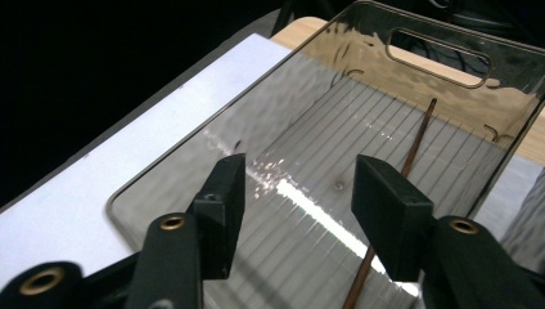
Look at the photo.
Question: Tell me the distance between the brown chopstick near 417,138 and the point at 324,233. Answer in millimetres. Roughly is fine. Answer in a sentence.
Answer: The Euclidean distance from the brown chopstick near 417,138 to the point at 324,233 measures 118 millimeters.

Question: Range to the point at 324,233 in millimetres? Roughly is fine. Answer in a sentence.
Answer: The point at 324,233 appears at a camera distance of 207 millimeters.

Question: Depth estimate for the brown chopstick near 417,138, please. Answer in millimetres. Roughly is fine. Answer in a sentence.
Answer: The z-distance from the camera to the brown chopstick near 417,138 is 241 millimeters.

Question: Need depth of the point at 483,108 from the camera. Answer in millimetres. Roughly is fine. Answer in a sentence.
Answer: The point at 483,108 sits 228 millimeters from the camera.

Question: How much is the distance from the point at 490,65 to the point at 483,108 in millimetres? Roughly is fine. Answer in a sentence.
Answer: A string stretched from the point at 490,65 to the point at 483,108 would measure 38 millimeters.

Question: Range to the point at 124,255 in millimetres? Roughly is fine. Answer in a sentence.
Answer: The distance between the lens and the point at 124,255 is 222 millimeters.

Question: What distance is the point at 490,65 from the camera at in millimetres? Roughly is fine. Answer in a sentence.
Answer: The estimated depth of the point at 490,65 from the camera is 205 millimeters.

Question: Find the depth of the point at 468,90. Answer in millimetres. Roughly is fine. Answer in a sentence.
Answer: The estimated depth of the point at 468,90 from the camera is 229 millimeters.

